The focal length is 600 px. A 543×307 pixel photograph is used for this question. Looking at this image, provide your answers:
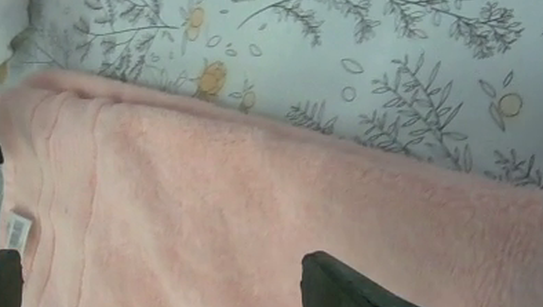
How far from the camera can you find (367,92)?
246 mm

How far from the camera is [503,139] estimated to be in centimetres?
20.9

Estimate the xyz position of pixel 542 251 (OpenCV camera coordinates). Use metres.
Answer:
(0.078, 0.029, 0.191)

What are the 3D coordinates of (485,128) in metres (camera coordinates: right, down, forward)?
(0.069, -0.008, 0.213)

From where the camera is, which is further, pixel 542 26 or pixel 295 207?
pixel 295 207

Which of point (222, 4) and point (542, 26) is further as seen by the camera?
point (222, 4)

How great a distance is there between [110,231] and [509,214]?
0.675 feet

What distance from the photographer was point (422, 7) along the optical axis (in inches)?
9.23

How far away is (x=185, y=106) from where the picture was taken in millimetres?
306

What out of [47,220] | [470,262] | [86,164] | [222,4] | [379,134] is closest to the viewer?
[470,262]

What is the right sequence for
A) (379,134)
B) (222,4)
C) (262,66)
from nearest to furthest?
(379,134) → (262,66) → (222,4)

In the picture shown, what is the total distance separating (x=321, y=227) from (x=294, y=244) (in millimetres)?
14

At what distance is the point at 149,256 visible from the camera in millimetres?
298

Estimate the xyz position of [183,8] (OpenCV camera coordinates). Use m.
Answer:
(-0.049, -0.079, 0.329)

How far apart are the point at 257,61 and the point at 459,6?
0.095 meters

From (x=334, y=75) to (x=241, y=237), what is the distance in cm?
7.8

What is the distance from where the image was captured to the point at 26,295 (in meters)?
0.385

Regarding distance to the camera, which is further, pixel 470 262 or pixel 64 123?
pixel 64 123

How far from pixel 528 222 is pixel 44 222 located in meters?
0.289

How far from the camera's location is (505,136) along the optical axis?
0.209 meters

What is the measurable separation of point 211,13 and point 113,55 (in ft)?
0.296

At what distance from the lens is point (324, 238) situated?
231 mm

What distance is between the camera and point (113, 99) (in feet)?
1.137
